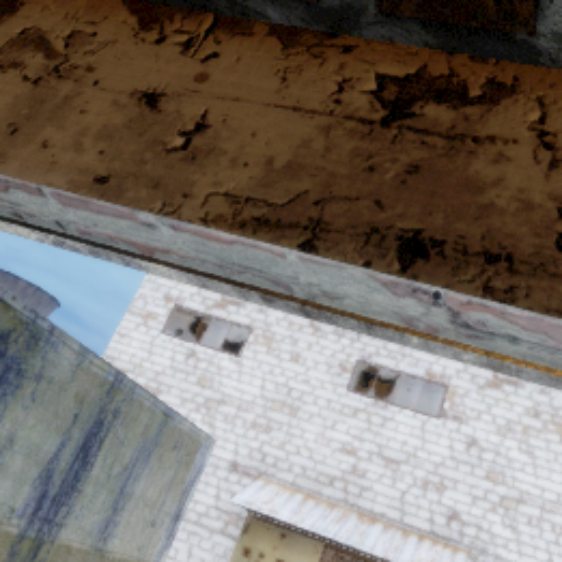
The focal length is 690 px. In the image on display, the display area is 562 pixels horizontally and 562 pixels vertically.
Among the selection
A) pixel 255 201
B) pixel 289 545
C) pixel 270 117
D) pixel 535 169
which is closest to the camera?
pixel 535 169

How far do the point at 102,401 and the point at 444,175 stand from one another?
2407 mm

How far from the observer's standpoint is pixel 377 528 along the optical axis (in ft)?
60.5

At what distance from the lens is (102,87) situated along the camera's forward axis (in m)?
1.76

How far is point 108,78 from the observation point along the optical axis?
5.80ft

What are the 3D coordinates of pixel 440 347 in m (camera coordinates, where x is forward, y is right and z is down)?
(1.53, 0.36, 0.14)

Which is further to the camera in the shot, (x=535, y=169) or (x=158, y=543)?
(x=158, y=543)

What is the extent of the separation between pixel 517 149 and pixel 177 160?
766 mm

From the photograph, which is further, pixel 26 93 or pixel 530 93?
pixel 26 93

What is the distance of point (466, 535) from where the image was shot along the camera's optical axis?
60.3ft

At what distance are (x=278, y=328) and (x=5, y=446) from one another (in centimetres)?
1933

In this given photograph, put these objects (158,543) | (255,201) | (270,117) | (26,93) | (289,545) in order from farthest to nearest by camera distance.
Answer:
(289,545) > (158,543) > (26,93) > (270,117) > (255,201)

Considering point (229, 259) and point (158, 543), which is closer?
point (229, 259)

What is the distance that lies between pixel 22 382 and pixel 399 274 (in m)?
2.03

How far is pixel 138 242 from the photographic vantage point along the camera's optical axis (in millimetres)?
1754

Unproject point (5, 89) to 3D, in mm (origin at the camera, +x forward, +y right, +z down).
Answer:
(1827, -698, -502)

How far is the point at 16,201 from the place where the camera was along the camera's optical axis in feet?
6.01

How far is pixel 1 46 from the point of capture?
1.91m

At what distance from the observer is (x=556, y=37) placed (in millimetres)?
1404

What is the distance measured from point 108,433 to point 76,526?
43 centimetres

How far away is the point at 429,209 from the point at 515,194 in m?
0.18

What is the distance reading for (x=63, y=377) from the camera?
312 cm

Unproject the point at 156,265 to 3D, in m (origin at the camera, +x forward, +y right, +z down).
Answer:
(1.78, -0.30, -0.05)
